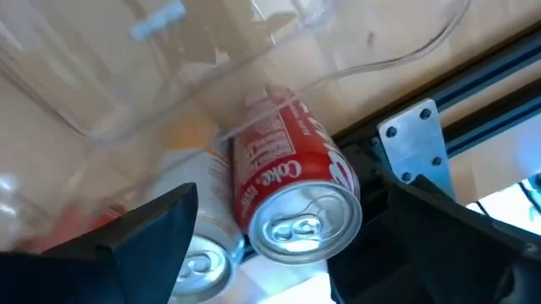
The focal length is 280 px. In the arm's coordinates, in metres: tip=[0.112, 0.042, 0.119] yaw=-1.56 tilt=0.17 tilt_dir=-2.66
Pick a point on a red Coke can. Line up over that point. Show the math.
Red Coke can: at (291, 198)
Where the gripper would land: (295, 178)
Error right in the picture ≈ -0.002 m
Error up in the picture ≈ -0.010 m
Picture right, in the arm's axes = (cos(yaw), sin(yaw)) = (cos(-1.56), sin(-1.56)) = (0.011, -1.000)
Picture up, in the arm's axes = (-sin(yaw), cos(yaw)) = (1.000, 0.011)
Move = error right × picture right + error up × picture up = -0.002 × (0.011, -1.000) + (-0.010) × (1.000, 0.011) = (-0.010, 0.002) m
Target = tip + move = (0.112, 0.042) + (-0.010, 0.002) = (0.102, 0.044) m
Length of the move = √((-0.010)² + 0.002²) = 0.010 m
Lined up before moving (within 0.02 m)? 0.010 < 0.02, so yes
